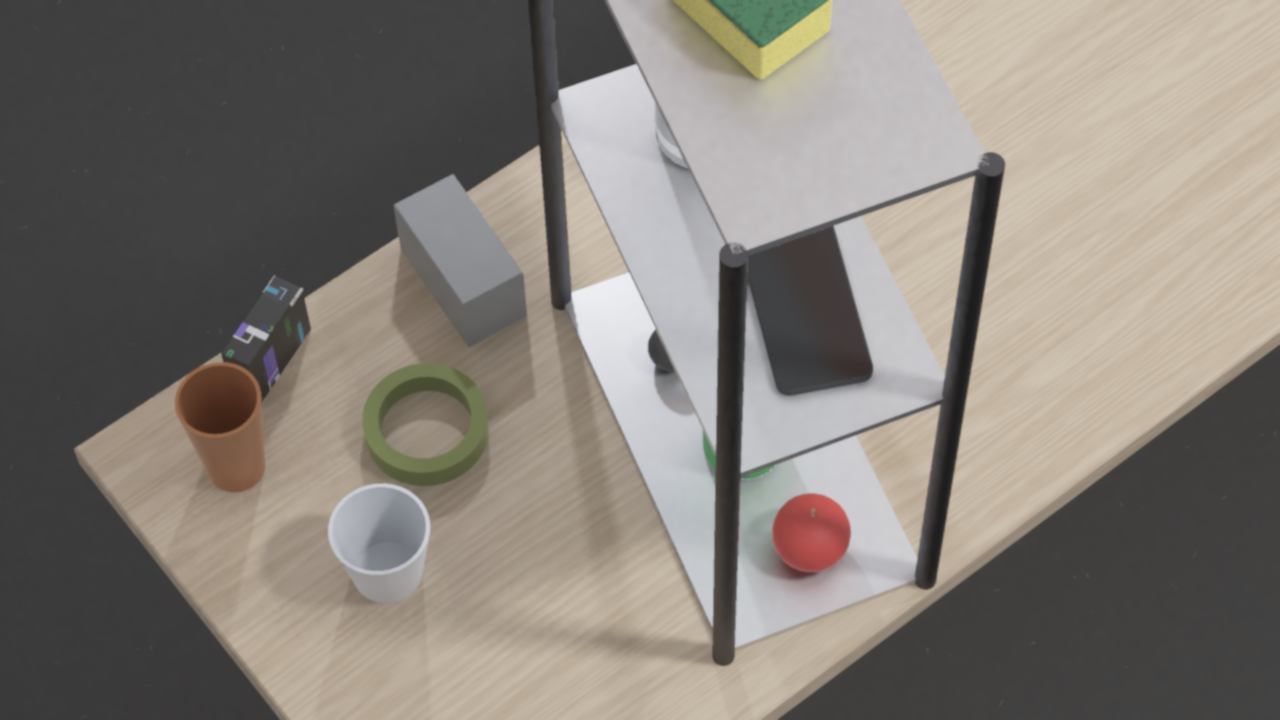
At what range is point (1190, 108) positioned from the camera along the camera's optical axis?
2.62 m

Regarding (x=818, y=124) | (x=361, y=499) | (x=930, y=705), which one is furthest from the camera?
(x=930, y=705)

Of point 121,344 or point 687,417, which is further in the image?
point 121,344

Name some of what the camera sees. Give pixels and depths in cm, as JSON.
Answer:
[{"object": "cup", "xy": [381, 540], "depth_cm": 240.9}, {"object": "phone", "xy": [809, 315], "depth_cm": 215.5}]

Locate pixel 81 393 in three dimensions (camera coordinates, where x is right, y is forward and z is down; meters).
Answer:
(-0.596, 3.199, 0.036)

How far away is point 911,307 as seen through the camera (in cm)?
251.9

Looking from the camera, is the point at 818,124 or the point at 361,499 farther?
the point at 361,499

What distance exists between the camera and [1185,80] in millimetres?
2631

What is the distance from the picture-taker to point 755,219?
1856 mm

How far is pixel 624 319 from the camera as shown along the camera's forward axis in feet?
8.23

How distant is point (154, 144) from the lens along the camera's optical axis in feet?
11.01

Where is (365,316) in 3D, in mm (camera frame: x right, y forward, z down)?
(-231, 2522, -37)

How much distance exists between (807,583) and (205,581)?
0.48 meters

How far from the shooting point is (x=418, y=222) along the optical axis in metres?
2.48

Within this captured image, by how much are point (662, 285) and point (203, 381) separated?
42.2 centimetres

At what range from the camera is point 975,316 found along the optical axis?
79.55 inches

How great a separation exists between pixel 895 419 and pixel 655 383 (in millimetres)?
389

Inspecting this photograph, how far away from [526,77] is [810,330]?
4.286 ft
